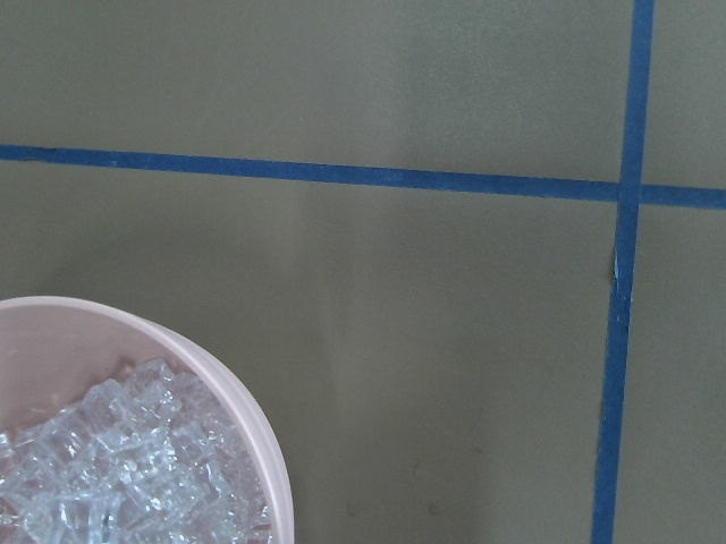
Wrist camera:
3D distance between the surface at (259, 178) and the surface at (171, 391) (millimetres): 125
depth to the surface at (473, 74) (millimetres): 285
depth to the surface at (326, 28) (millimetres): 300
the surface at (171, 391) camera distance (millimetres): 264
